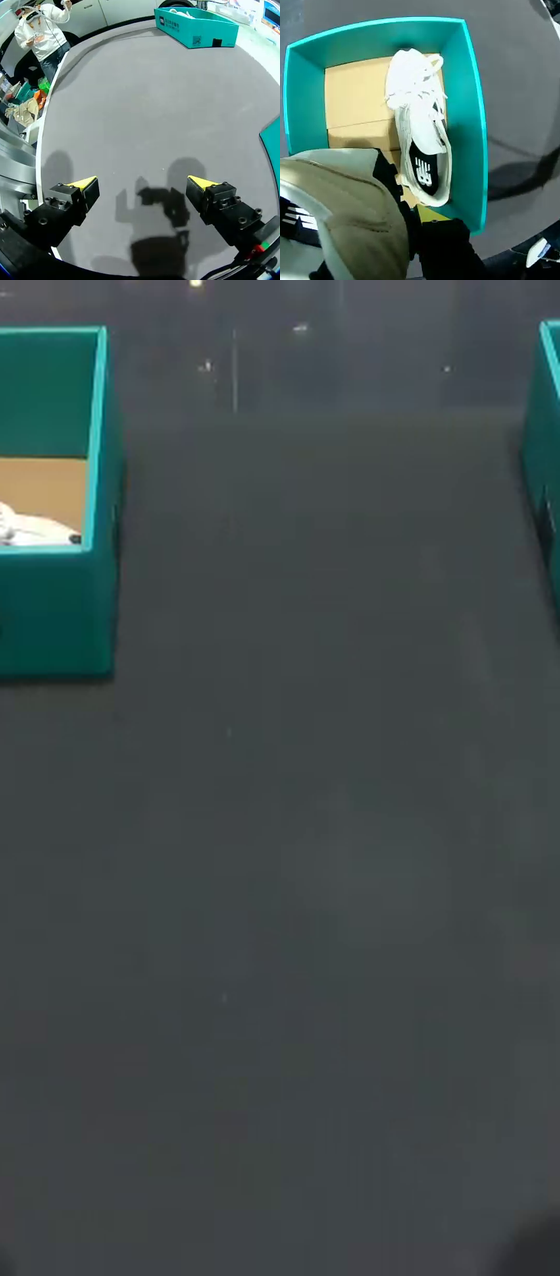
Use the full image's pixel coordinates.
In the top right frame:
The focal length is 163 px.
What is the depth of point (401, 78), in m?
0.256
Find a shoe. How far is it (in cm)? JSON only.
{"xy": [422, 132], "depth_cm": 23.2}
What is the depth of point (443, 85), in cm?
33.3
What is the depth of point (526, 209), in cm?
40.6
